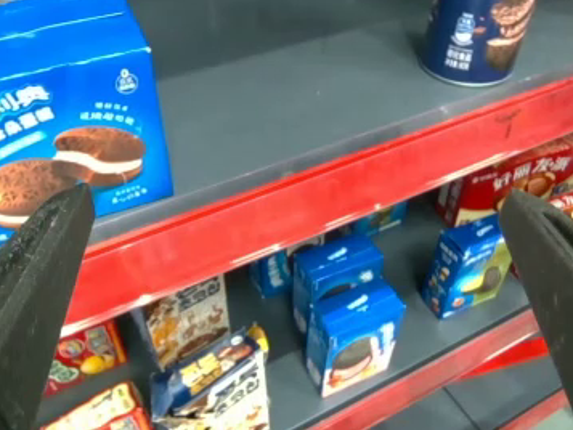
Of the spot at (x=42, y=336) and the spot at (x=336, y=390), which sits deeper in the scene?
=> The spot at (x=336, y=390)
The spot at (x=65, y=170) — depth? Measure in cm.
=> 24.5 cm
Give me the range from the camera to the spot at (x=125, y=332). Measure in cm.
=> 66.9 cm
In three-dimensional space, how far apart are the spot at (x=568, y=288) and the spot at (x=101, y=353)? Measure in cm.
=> 61.2 cm
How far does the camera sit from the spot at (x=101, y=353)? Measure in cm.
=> 62.3 cm
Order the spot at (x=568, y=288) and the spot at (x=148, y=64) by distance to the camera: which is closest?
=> The spot at (x=568, y=288)
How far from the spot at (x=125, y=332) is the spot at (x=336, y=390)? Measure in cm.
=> 28.0 cm
